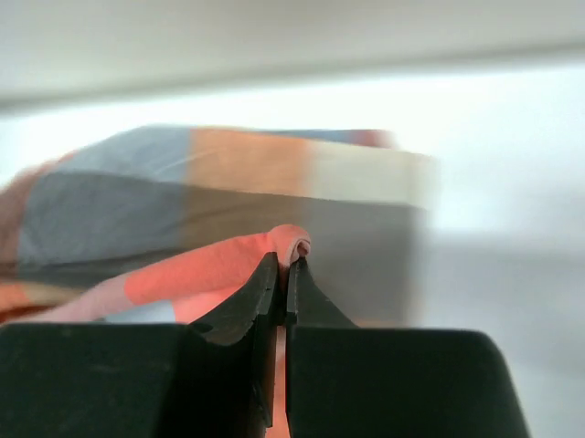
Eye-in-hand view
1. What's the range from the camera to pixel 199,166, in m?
Pixel 199,166 sits about 0.356m away.
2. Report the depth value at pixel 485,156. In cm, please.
That's 29.6cm.
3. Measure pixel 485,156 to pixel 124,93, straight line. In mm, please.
Approximately 409mm.
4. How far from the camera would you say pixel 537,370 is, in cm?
I'd say 25.5cm.
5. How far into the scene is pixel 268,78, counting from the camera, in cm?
Roughly 36.8cm from the viewpoint.
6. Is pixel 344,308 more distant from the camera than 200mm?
Yes
